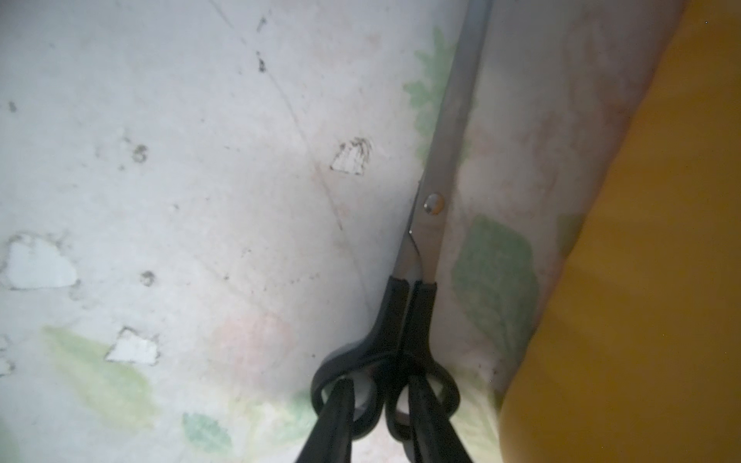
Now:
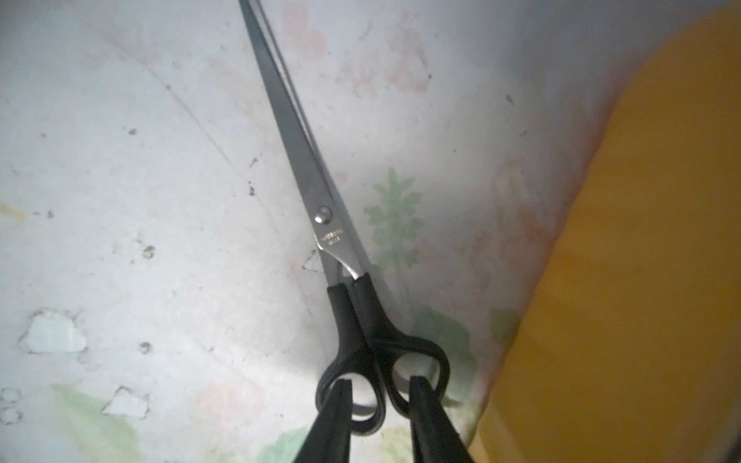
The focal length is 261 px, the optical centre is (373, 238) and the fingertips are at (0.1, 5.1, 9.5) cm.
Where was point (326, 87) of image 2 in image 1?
out of view
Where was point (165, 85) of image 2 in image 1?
out of view
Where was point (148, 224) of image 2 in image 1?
[136, 116]
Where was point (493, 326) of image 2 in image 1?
[560, 237]
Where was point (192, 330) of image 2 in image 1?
[202, 254]
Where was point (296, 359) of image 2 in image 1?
[327, 285]
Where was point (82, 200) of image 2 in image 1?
[51, 86]
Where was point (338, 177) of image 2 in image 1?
[370, 42]
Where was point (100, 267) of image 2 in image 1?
[83, 176]
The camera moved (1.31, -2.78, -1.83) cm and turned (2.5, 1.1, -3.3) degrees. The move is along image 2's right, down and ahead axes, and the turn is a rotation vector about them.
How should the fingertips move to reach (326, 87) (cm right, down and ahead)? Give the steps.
Match in image 1: out of view, so can't triangulate
Depth by eye ~ 8.8 cm
Right of the camera ~ -1.6 cm
Down from the camera ~ -4.8 cm
Offset = (right, down, depth) - fingertips = (-1.6, -4.8, 8.8) - (0.1, 5.1, 9.5) = (-1.7, -9.9, -0.7) cm
Between the fingers? no
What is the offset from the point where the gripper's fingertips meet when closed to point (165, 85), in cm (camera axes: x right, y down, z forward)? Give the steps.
Match in image 1: out of view, so can't triangulate
Depth by eye ~ 8.4 cm
Right of the camera ~ -6.7 cm
Down from the camera ~ -4.6 cm
Offset = (right, down, depth) - fingertips = (-6.7, -4.6, 8.4) - (0.1, 5.1, 9.5) = (-6.8, -9.7, -1.1) cm
Between the fingers? no
